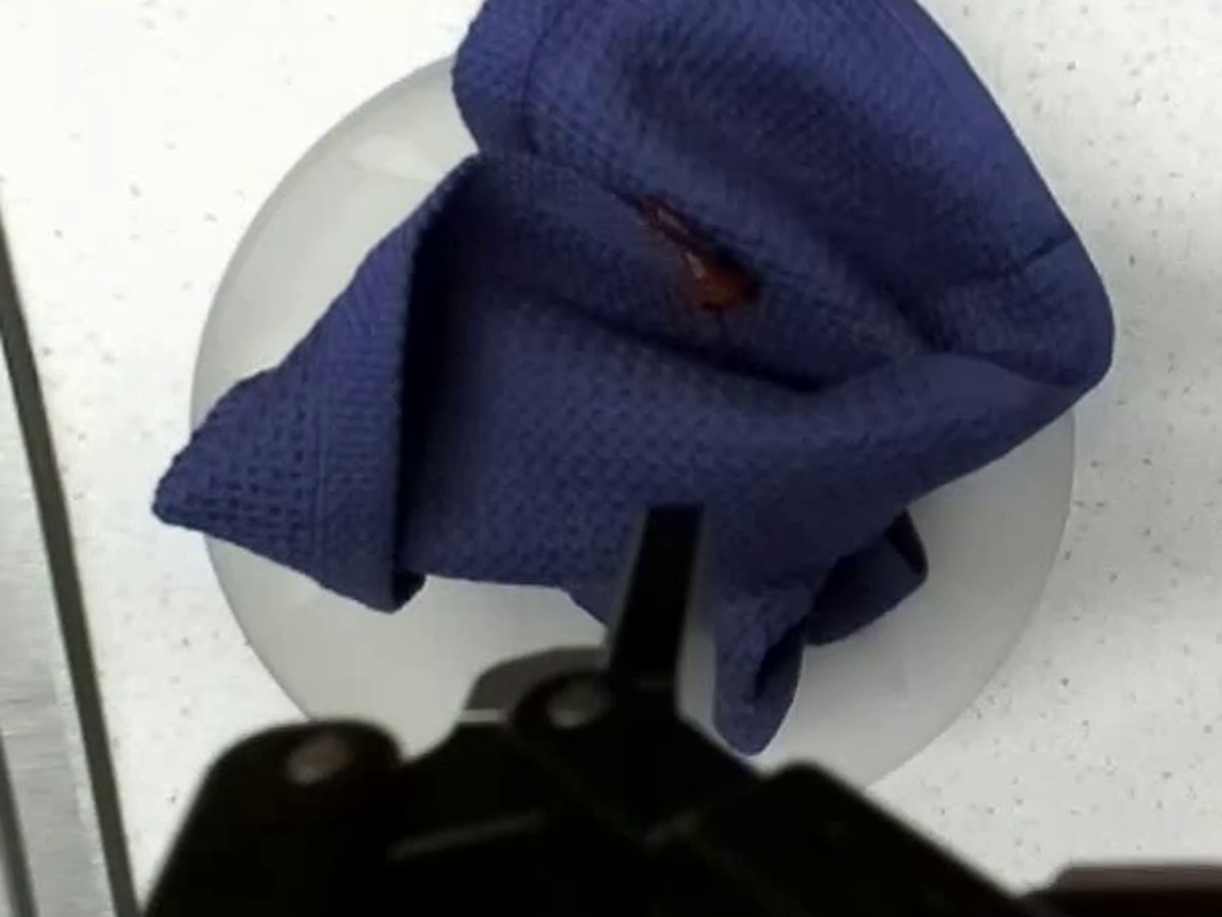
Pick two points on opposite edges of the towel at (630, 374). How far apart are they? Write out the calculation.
Actual span ≈ 16.2 cm
Edges: (453, 579), (933, 24)
Span in the image = √((933 − 453)² + (579 − 24)²) = 734 px
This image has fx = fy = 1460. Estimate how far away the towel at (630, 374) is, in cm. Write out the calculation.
Depth = focal length × actual span ÷ span in the image = 1460 × 16.2 ÷ 734 = 32.2 cm
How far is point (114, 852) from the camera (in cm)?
43.8
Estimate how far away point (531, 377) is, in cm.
31.4
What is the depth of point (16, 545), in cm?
40.5
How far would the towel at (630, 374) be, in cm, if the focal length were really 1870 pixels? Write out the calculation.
Depth = focal length × actual span ÷ span in the image = 1870 × 16.2 ÷ 734 = 41.3 cm
